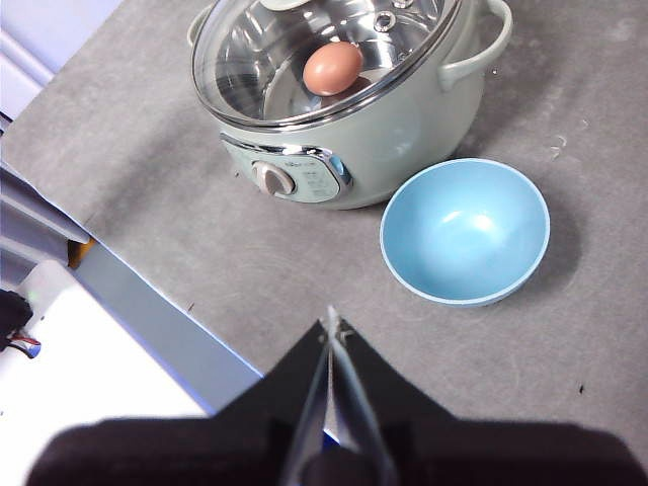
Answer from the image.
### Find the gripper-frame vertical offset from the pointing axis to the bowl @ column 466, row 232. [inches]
You'd move 2.2in down.

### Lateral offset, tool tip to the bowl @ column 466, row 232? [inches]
Something like 4.4in to the right.

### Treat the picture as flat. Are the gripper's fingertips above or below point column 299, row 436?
In the picture, the gripper's fingertips are above point column 299, row 436.

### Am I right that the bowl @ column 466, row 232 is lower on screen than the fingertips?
No.

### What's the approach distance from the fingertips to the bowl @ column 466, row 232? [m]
Approximately 0.239m.

